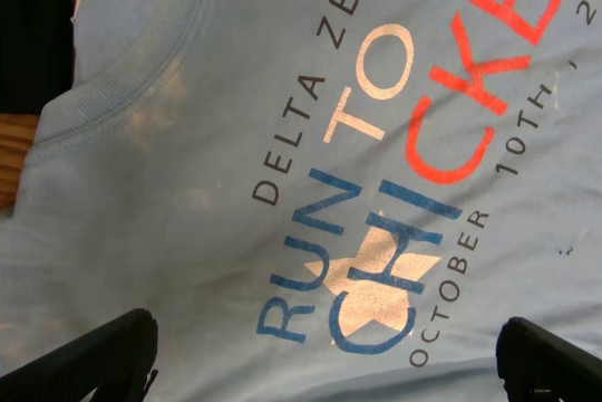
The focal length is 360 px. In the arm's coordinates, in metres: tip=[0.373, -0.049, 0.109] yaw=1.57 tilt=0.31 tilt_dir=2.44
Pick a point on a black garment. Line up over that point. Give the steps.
Black garment: pixel (22, 28)
Where the gripper would land: (286, 216)
Error right in the image ≈ -0.111 m
Error up in the image ≈ 0.090 m
Image right, in the arm's axes = (cos(yaw), sin(yaw)) = (cos(1.57), sin(1.57)) = (0.001, 1.000)
Image up, in the arm's axes = (-sin(yaw), cos(yaw)) = (-1.000, 0.001)
Move = error right * image right + error up * image up = -0.111 * (0.001, 1.000) + 0.090 * (-1.000, 0.001) = (-0.090, -0.111) m
Target = tip + move = (0.373, -0.049) + (-0.090, -0.111) = (0.283, -0.160) m
Length of the move = sqrt((-0.090)^2 + (-0.111)^2) = 0.143 m
Lined up before moving (within 0.02 m)? 0.143 >= 0.02, so no
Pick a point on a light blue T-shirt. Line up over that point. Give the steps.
Light blue T-shirt: pixel (342, 178)
Where the gripper would land: (286, 216)
Error right in the image ≈ 0.032 m
Error up in the image ≈ 0.021 m
Image right, in the arm's axes = (cos(yaw), sin(yaw)) = (cos(1.57), sin(1.57)) = (0.001, 1.000)
Image up, in the arm's axes = (-sin(yaw), cos(yaw)) = (-1.000, 0.001)
Move = error right * image right + error up * image up = 0.032 * (0.001, 1.000) + 0.021 * (-1.000, 0.001) = (-0.021, 0.032) m
Target = tip + move = (0.373, -0.049) + (-0.021, 0.032) = (0.352, -0.017) m
Length of the move = sqrt((-0.021)^2 + 0.032^2) = 0.038 m
Lined up before moving (within 0.02 m)? 0.038 >= 0.02, so no
